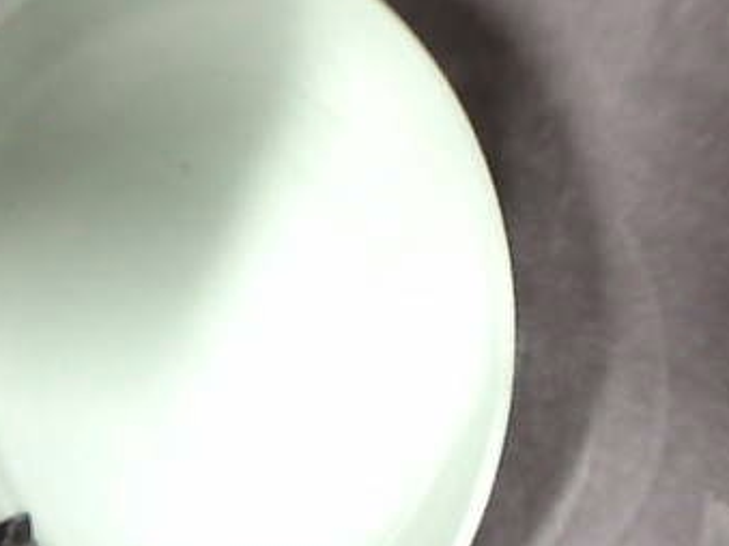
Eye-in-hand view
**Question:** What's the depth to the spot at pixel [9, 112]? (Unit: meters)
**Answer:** roughly 0.290 meters

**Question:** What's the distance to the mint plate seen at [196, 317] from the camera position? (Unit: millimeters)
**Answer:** roughly 250 millimeters

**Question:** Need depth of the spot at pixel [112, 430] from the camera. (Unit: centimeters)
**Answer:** roughly 26.1 centimeters

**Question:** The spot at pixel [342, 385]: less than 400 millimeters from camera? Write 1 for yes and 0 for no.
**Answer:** 1

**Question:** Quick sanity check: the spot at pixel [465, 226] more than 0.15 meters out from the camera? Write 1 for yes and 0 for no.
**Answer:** 1

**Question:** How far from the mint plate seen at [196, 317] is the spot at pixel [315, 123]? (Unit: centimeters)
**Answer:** roughly 5.8 centimeters

